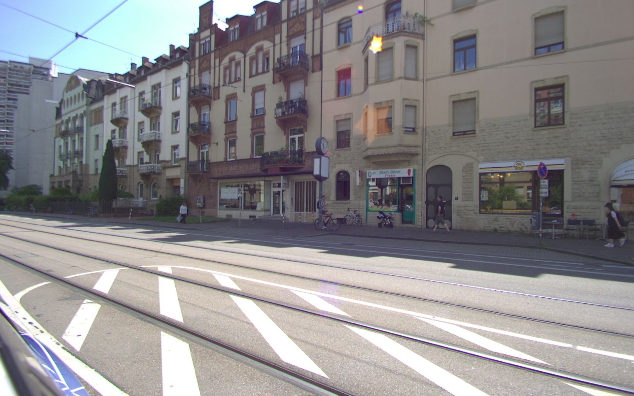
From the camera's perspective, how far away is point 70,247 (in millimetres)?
10777

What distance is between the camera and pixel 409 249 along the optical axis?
516 inches

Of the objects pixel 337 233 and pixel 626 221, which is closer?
pixel 626 221

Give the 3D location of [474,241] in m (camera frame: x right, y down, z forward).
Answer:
(6.95, 1.86, 14.08)

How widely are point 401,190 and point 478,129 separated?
5.34 meters

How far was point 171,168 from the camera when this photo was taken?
34368 mm

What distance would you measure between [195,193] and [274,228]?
15077 millimetres

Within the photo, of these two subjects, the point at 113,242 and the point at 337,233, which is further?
the point at 337,233

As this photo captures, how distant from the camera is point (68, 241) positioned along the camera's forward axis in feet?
41.1

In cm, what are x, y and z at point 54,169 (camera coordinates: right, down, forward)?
(-4836, -494, 6182)

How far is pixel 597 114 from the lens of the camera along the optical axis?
1469 cm

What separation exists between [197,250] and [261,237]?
6815 millimetres

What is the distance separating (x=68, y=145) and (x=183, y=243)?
2131 inches

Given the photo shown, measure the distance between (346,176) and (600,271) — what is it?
1781 centimetres

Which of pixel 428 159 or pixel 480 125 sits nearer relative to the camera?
pixel 480 125

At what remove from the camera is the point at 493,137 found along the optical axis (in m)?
17.1

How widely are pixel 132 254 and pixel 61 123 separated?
191 feet

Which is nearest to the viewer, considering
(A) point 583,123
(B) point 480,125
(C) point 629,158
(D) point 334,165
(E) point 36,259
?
(E) point 36,259

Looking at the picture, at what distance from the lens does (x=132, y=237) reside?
14.4m

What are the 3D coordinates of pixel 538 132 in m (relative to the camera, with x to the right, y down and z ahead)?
(10.96, -3.01, 15.93)

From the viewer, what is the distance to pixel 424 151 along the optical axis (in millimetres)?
19021

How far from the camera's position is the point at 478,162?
57.2 ft

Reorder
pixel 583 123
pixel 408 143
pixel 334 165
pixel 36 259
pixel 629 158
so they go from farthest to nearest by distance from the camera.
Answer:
1. pixel 334 165
2. pixel 408 143
3. pixel 583 123
4. pixel 629 158
5. pixel 36 259
